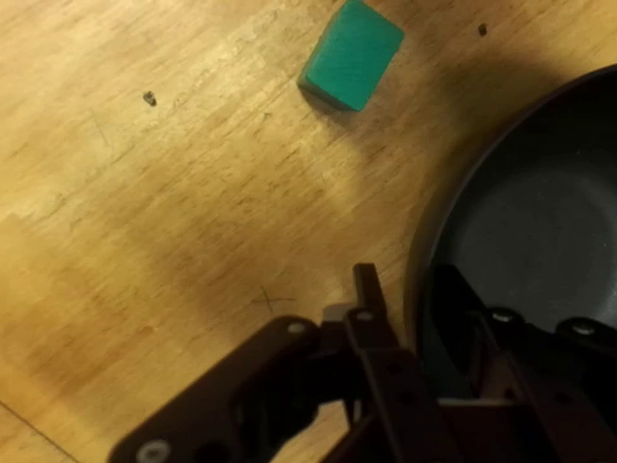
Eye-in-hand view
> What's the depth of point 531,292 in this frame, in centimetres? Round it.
Approximately 22 cm.
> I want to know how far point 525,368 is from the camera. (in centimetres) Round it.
Approximately 10 cm.
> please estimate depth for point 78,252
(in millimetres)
About 205 mm from the camera.
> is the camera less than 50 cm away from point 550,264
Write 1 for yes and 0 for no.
1
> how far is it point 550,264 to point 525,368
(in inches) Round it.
It comes to 6 in.
